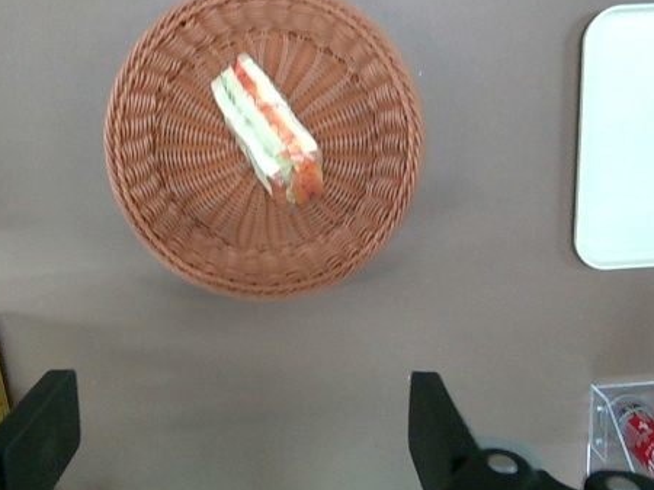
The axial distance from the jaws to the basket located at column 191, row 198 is 410 millimeters.
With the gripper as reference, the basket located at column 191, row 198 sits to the left.
